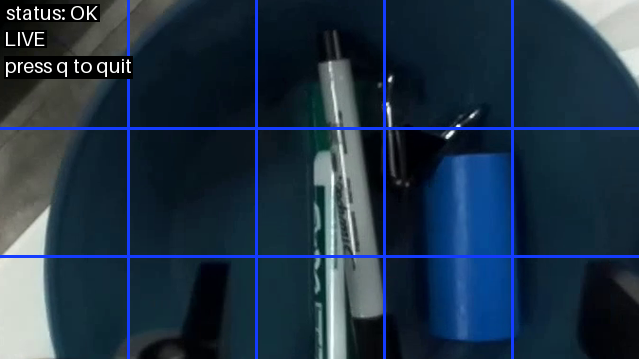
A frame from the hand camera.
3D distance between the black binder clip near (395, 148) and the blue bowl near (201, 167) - 6.2 centimeters.
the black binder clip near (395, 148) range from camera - 21.0 centimeters.
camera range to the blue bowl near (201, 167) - 22.1 centimeters.
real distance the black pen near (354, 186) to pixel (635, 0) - 13.1 centimeters.
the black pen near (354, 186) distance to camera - 20.4 centimeters.
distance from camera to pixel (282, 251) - 23.2 centimeters.
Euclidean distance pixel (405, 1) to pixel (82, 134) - 9.4 centimeters.
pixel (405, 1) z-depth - 19.5 centimeters.
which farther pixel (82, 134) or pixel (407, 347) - Pixel (407, 347).
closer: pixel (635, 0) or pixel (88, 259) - Pixel (88, 259).
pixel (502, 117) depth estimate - 21.7 centimeters.
